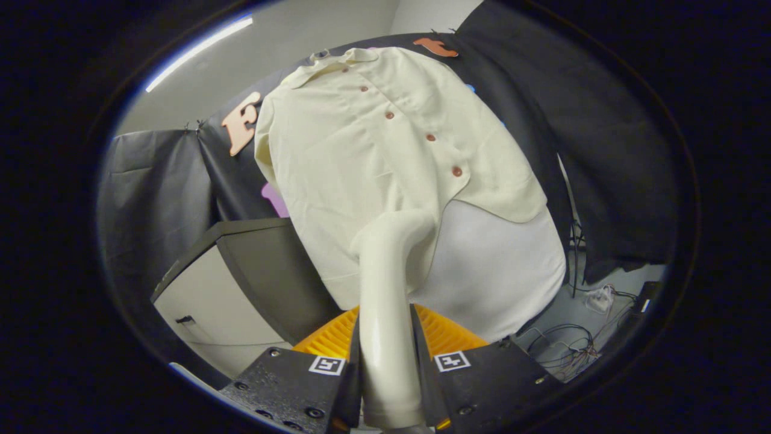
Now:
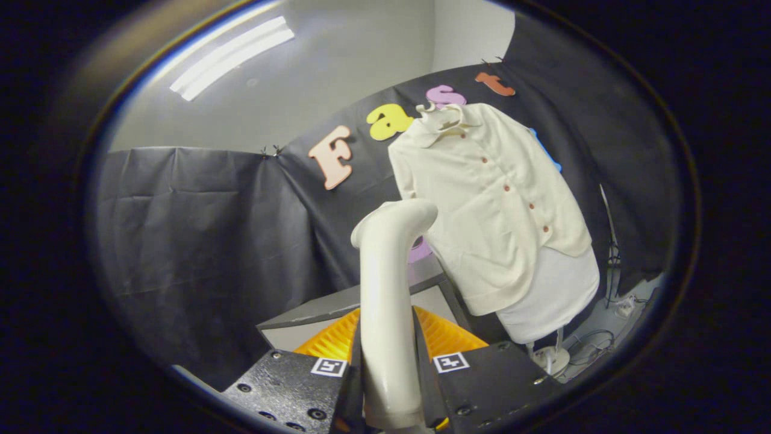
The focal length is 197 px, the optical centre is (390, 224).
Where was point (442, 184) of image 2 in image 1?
[301, 120]
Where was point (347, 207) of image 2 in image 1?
[246, 171]
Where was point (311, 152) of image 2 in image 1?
[224, 121]
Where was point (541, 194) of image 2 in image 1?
[451, 125]
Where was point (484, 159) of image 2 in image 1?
[364, 88]
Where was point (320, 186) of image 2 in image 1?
[227, 154]
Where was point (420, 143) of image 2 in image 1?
[293, 84]
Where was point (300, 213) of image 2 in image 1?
[205, 183]
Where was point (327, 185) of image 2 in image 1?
[232, 152]
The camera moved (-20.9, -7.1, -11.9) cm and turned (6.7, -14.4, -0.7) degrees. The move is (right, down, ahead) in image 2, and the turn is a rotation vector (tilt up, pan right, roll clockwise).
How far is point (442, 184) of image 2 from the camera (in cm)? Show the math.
Match in image 1: (301, 120)
Lens distortion: too large to triangulate
Estimated depth ≈ 46.3 cm
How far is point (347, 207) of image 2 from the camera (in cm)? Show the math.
Match in image 1: (246, 171)
Lens distortion: too large to triangulate
Estimated depth ≈ 88.5 cm
